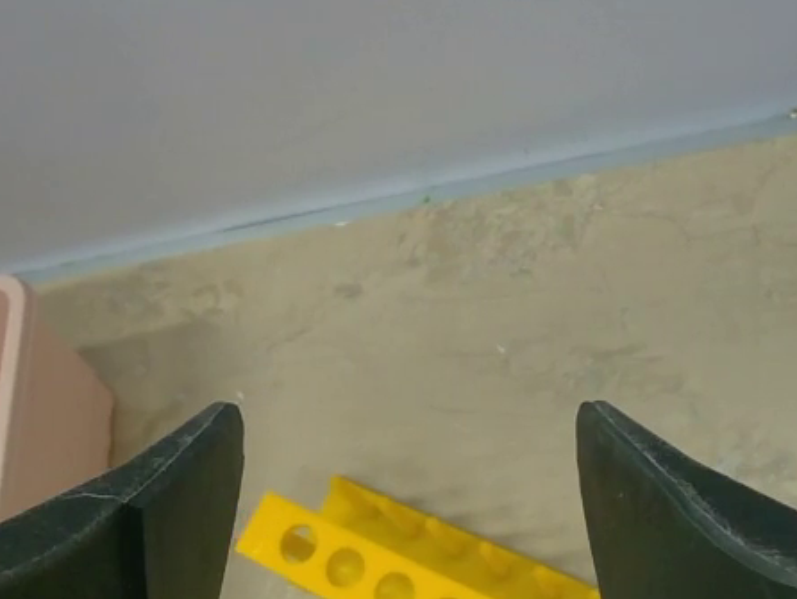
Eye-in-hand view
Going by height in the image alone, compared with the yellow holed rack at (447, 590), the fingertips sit higher.
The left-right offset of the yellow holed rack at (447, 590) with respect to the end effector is 2 cm to the right.
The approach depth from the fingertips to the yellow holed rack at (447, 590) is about 7 cm.
